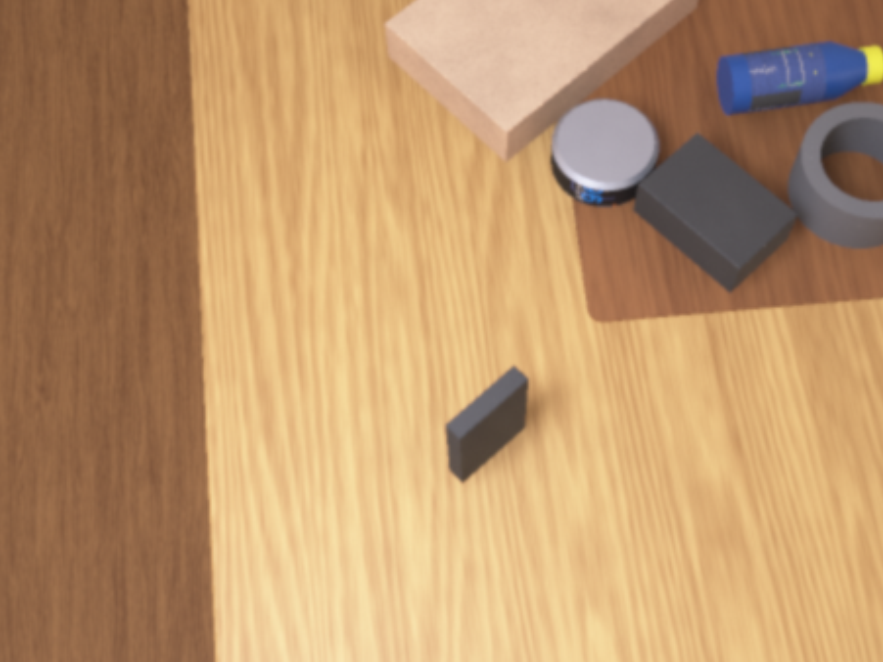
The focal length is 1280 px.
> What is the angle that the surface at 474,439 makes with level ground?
89°
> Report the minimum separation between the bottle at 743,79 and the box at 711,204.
2 inches
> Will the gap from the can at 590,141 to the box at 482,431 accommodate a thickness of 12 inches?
no
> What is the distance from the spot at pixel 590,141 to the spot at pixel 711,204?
4 inches
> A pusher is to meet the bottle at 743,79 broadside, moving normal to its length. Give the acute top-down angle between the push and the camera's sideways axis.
85°
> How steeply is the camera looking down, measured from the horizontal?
65°
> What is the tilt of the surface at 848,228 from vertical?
0°
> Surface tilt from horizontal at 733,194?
0°
